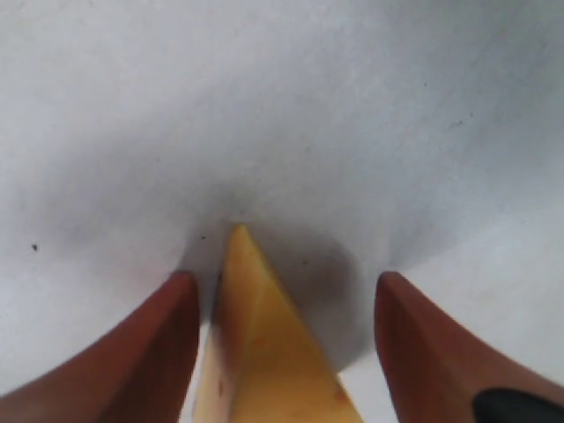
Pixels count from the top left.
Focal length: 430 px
| the yellow cheese depth (from camera) | 9.4 centimetres |
| side shift to align with the yellow cheese | 0.4 centimetres left |
